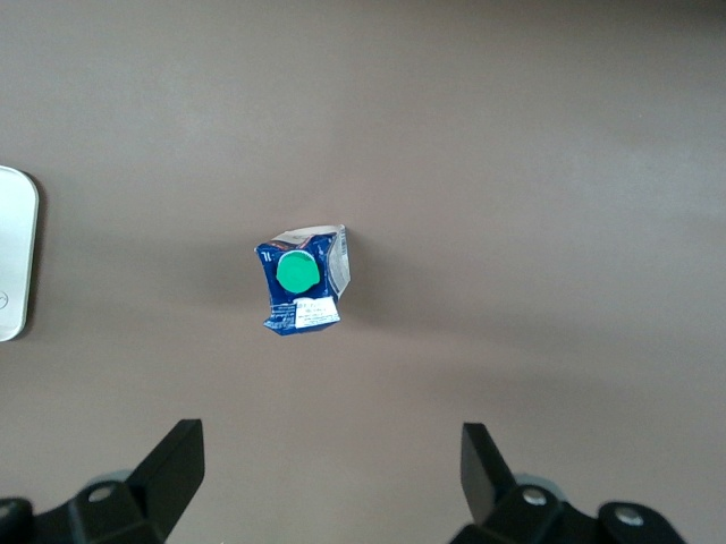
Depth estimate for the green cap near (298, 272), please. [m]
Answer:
Looks like 0.349 m.
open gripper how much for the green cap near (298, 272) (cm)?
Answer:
Around 3.2 cm across.
